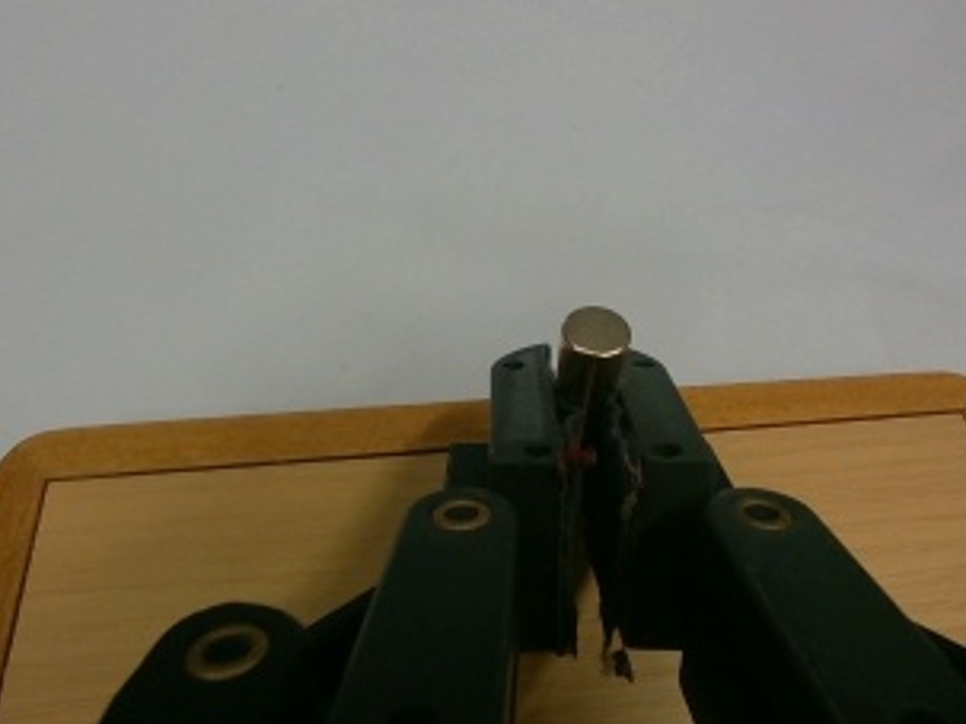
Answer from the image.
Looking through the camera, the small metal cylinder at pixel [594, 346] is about 8.3 centimeters away.
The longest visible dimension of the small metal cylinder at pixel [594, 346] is 1.2 centimeters.
